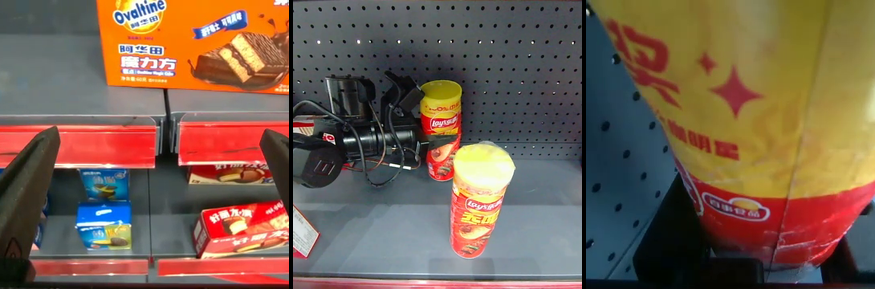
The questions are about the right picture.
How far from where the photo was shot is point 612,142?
143 millimetres

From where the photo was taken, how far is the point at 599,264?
16.2cm

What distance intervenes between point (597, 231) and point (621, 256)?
0.116ft

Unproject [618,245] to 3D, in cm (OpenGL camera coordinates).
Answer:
(-7.3, -6.6, -17.2)

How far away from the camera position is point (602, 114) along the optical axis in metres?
0.13

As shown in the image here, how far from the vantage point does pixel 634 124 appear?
6.08 inches

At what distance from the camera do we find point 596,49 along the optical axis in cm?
12.1

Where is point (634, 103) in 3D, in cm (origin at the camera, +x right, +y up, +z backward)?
(-5.4, 2.3, -14.9)

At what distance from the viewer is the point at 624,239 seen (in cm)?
17.5

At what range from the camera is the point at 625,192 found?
0.16m

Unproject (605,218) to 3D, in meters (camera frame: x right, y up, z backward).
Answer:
(-0.073, -0.043, -0.155)

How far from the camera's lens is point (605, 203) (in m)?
0.15

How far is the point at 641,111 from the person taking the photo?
0.16m
